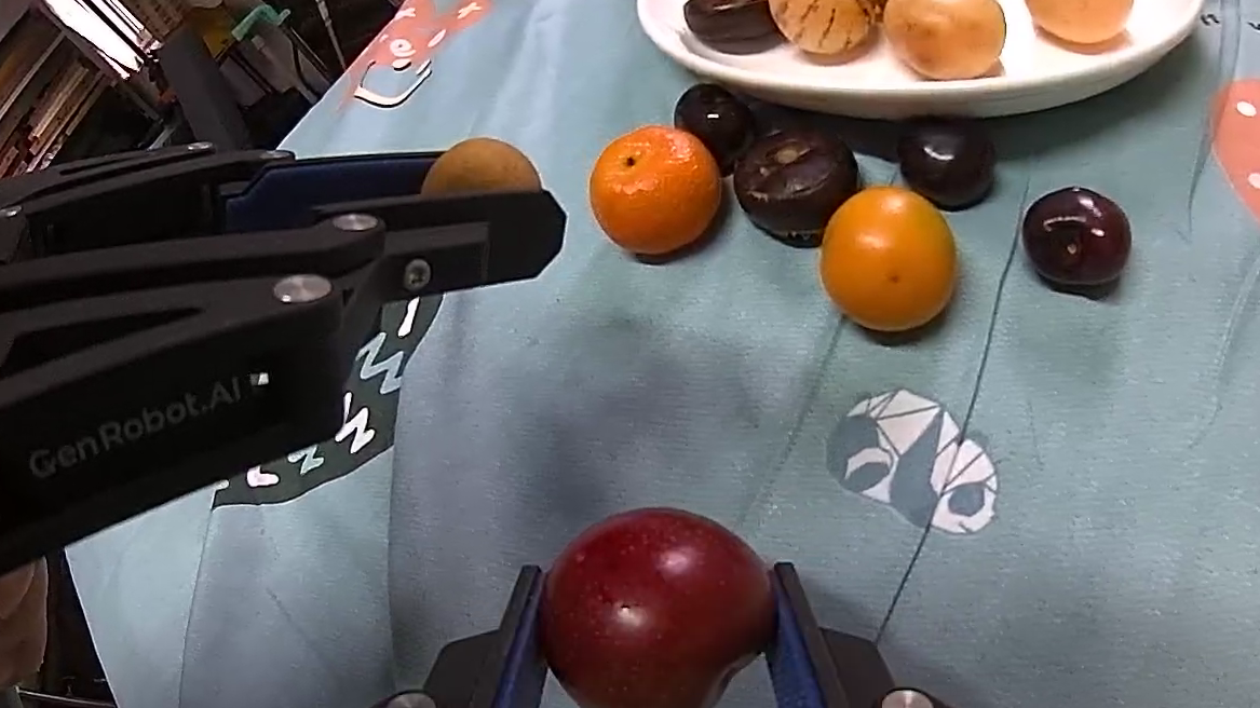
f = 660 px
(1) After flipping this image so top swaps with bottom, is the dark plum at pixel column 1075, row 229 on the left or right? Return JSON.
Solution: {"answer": "right"}
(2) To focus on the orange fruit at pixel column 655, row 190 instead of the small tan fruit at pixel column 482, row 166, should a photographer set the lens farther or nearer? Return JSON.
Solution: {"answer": "farther"}
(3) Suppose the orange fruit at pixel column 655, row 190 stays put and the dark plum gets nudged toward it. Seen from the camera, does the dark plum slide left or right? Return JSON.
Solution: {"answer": "left"}
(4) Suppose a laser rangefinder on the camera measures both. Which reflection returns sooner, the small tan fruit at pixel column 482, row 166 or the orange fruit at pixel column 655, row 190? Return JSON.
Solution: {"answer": "the small tan fruit"}
